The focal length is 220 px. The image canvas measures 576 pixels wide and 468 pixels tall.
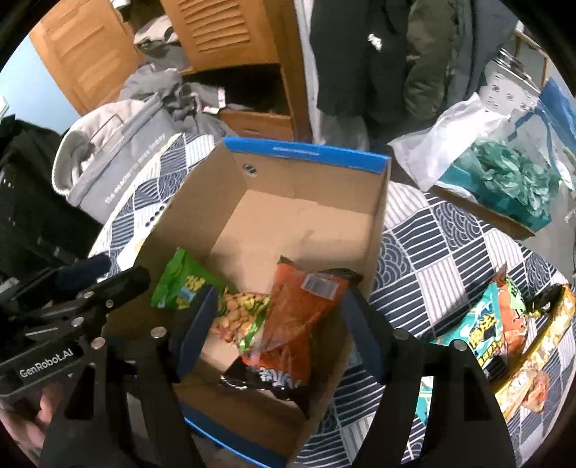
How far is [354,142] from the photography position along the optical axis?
2.222ft

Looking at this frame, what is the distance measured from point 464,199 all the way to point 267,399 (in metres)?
0.479

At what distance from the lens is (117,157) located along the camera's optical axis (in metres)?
0.396

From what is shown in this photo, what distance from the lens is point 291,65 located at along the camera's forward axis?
0.516 meters

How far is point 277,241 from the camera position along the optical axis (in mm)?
309

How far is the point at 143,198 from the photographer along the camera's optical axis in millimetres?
417

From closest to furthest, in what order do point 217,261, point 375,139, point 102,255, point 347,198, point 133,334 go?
1. point 102,255
2. point 133,334
3. point 347,198
4. point 217,261
5. point 375,139

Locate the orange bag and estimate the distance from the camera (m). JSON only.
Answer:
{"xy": [299, 317], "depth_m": 0.189}

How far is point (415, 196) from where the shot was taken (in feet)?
0.895

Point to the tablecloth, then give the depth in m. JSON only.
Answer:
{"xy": [443, 252], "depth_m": 0.237}

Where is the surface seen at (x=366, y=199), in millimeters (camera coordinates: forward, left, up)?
(269, -112, 43)

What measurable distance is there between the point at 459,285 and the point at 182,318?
1.021ft

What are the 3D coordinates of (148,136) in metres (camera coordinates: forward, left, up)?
(0.443, 0.321, 0.238)

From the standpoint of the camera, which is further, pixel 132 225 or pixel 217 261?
pixel 132 225

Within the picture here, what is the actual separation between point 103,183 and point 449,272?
0.676 metres

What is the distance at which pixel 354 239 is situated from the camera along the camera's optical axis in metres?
0.284

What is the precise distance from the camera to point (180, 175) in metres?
0.432

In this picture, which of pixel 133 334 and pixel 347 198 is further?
pixel 347 198

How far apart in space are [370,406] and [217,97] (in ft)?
3.320
